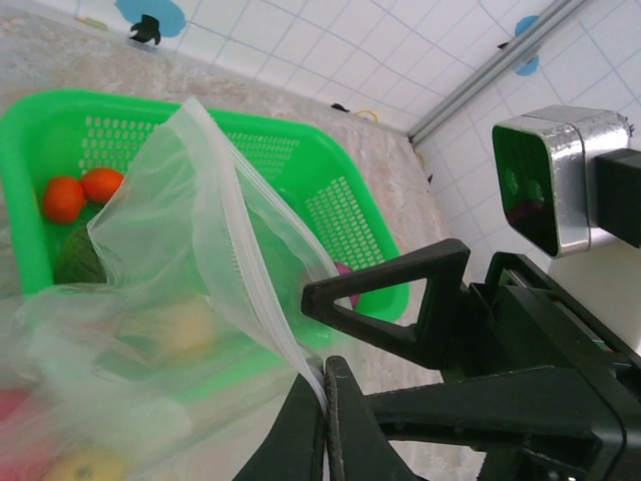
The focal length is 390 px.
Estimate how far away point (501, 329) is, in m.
0.149
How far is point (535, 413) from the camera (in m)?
0.095
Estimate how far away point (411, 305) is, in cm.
61.7
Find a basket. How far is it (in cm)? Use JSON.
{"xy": [58, 132], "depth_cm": 32.0}
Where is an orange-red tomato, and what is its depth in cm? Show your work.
Location: (101, 182)
Edges: (88, 197), (111, 168)
Span in the image = √((111 − 88)² + (197 − 168)²) = 37 px
True span ≈ 3.4 cm
Distance from the camera = focal length × true span / span in the image = 390 × 3.4 / 37 = 35.8 cm
